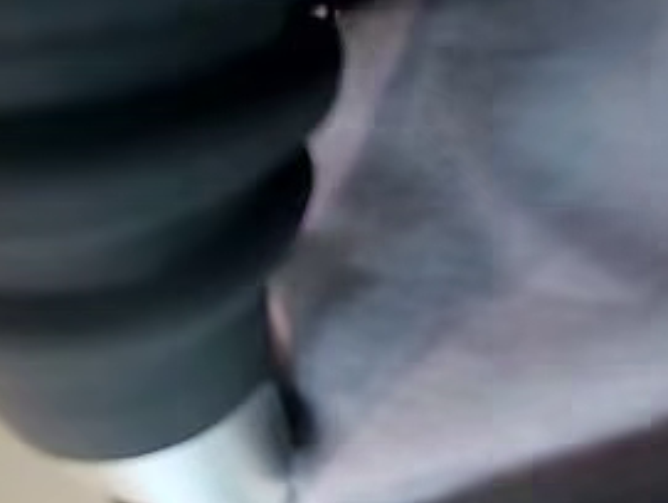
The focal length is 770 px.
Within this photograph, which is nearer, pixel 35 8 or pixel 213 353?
pixel 35 8

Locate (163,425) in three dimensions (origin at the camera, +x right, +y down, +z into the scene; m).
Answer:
(-0.022, 0.023, 0.106)

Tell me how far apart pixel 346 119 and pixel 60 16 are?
0.172 ft

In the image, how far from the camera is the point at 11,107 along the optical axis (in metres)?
0.071

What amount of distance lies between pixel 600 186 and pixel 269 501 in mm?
73

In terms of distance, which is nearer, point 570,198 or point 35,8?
point 35,8

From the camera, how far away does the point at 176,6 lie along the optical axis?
6.9cm

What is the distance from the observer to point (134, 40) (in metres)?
0.071

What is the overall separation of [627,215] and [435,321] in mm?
31

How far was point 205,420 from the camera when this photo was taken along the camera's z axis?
10.9 cm

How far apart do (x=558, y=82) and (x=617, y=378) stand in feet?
0.130

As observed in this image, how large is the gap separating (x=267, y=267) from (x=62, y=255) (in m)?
0.022

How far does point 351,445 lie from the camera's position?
0.399 feet

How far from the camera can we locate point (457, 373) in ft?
0.363

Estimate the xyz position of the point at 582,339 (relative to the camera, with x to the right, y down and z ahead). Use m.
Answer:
(0.034, 0.012, 0.102)

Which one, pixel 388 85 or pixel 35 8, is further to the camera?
pixel 388 85

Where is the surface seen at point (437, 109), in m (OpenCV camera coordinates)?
(0.014, -0.019, 0.107)

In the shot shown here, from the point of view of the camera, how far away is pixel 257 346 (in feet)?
0.351

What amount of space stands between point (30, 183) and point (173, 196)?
1.2 cm

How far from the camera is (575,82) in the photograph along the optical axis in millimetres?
97

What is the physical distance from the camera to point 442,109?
107 millimetres
